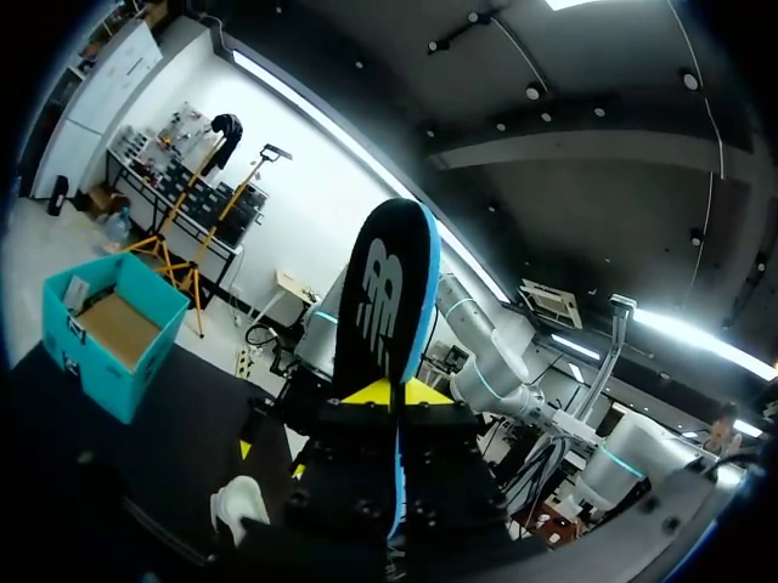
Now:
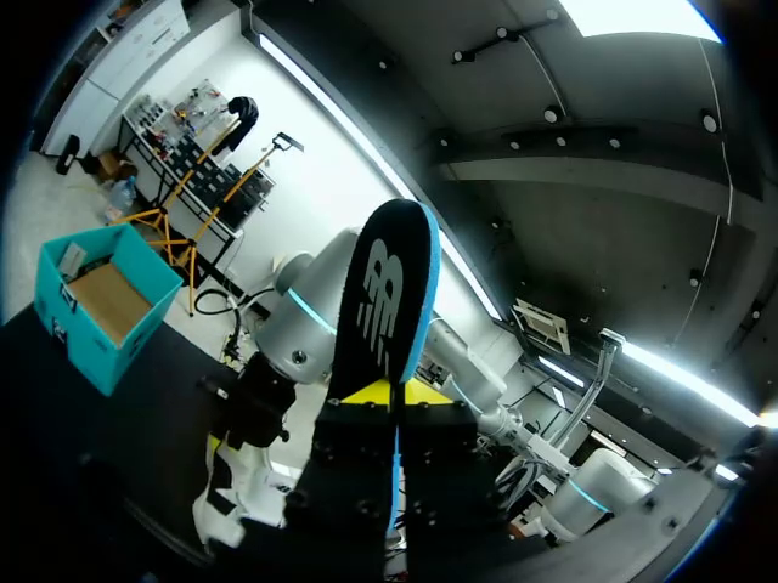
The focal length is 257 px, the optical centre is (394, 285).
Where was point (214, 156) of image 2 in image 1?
[204, 176]
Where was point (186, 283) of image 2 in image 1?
[193, 305]
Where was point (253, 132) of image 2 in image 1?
[240, 148]
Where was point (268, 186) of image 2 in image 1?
[261, 199]
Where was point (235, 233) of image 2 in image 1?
[235, 250]
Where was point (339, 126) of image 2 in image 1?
[324, 131]
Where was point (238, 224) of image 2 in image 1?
[237, 240]
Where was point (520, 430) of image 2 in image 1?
[544, 407]
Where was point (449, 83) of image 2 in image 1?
[427, 74]
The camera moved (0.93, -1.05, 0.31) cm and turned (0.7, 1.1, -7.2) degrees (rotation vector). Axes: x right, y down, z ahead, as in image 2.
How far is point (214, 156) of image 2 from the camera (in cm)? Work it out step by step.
Same point in image 1: (204, 176)
Lens distortion: too large to triangulate
Depth ≈ 194.4 cm
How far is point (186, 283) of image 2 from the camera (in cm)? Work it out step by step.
Same point in image 1: (193, 305)
Lens distortion: too large to triangulate
Depth ≈ 204.4 cm
